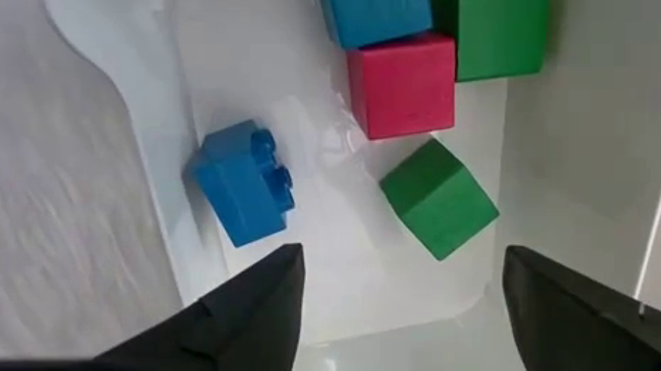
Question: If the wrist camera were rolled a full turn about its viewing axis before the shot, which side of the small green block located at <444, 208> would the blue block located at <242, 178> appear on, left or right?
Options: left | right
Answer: left

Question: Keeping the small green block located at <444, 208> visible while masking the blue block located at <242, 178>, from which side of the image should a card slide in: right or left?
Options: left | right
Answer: left

